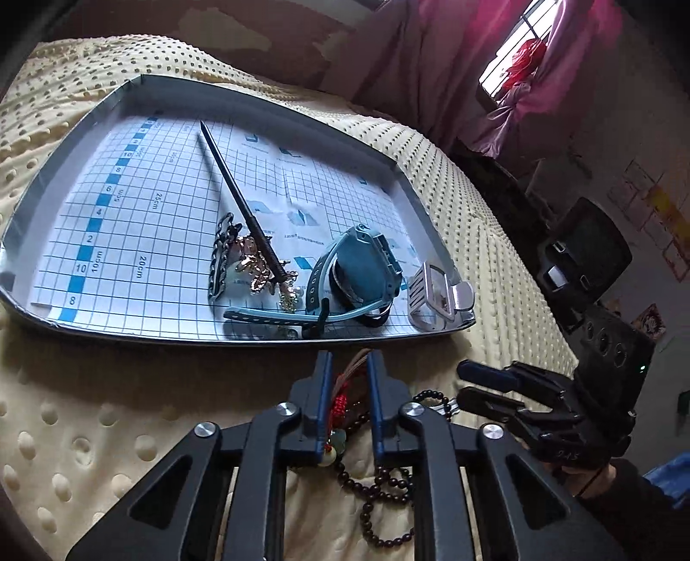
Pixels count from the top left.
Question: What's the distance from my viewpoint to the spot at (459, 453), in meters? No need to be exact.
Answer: 0.06 m.

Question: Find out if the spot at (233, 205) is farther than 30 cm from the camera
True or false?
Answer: False.

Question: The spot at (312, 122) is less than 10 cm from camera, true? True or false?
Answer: False.

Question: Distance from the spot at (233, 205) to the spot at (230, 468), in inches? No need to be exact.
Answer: 6 in.

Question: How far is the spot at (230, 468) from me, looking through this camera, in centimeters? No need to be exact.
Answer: 6 cm.

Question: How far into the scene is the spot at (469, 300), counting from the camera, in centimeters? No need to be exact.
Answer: 22 cm.

